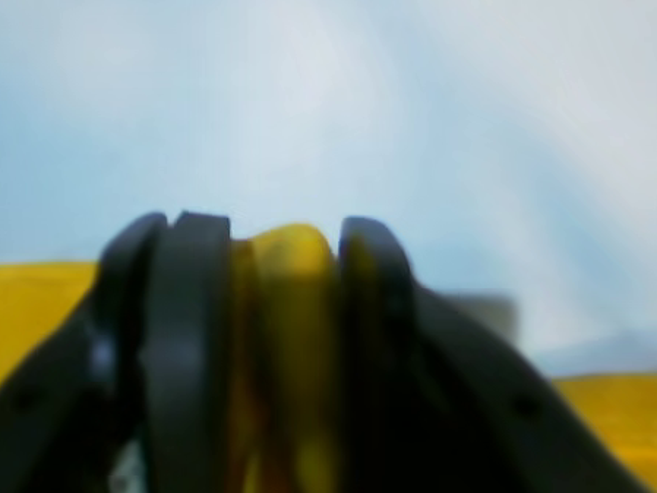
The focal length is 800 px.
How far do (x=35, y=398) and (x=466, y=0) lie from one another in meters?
0.10

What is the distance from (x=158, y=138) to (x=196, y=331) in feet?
0.20

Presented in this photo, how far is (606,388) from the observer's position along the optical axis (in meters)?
0.14

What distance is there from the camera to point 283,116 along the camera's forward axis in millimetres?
138

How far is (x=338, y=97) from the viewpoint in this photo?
13.8cm

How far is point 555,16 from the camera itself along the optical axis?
0.456ft

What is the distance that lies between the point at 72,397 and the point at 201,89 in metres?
0.07

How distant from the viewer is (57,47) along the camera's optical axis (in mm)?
139

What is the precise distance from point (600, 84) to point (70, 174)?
0.295 feet

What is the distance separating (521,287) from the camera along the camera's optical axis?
5.41 inches

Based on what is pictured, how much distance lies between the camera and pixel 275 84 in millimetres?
139

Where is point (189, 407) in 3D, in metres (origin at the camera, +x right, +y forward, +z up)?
(-0.015, 0.086, -0.018)

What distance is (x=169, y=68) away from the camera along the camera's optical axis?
0.457 ft

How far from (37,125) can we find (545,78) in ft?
0.28

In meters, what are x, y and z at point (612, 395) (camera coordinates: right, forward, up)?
(0.047, 0.135, -0.025)

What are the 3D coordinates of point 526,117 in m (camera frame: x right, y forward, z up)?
(0.032, 0.138, 0.021)

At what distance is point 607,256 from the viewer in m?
0.14

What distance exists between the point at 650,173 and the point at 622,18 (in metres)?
0.03
